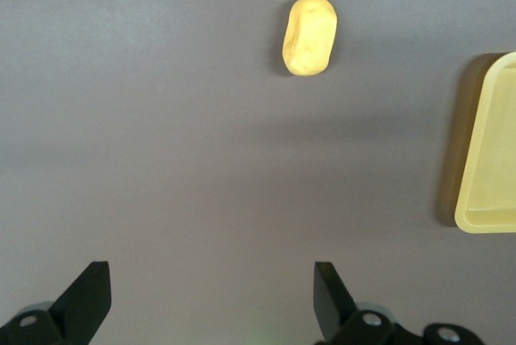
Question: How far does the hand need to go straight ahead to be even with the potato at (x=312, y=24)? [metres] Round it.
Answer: 0.23

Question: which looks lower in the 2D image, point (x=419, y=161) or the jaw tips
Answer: the jaw tips

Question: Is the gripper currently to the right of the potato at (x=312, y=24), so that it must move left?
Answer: no

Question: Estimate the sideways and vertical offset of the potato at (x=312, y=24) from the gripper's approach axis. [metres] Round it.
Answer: right: 0.10, then up: 0.18

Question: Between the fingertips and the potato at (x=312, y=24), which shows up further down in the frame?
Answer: the fingertips

